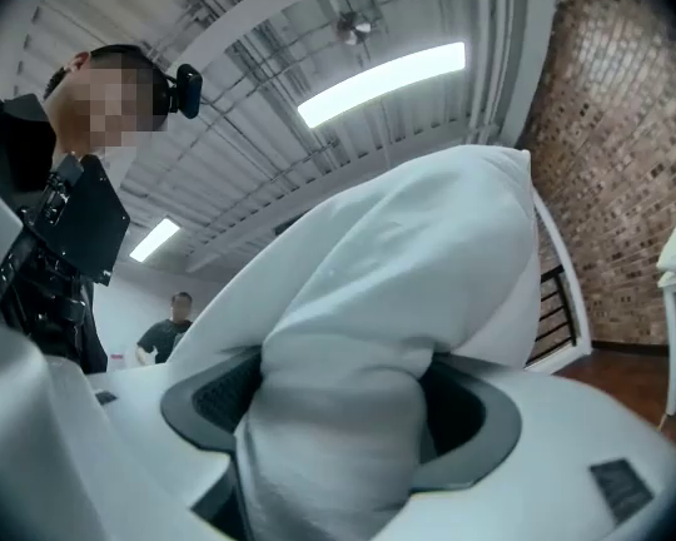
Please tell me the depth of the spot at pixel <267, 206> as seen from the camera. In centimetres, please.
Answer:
The spot at pixel <267, 206> sits about 263.2 cm away.
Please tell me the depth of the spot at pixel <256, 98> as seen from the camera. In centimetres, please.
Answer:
The spot at pixel <256, 98> sits about 118.3 cm away.
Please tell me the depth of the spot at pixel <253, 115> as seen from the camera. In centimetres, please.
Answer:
The spot at pixel <253, 115> sits about 133.5 cm away.
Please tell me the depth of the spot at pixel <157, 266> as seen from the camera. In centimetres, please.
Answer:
The spot at pixel <157, 266> sits about 282.9 cm away.
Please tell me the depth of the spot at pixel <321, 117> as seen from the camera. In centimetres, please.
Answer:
The spot at pixel <321, 117> sits about 102.5 cm away.
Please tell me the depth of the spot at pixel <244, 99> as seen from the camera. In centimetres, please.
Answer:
The spot at pixel <244, 99> sits about 116.0 cm away.
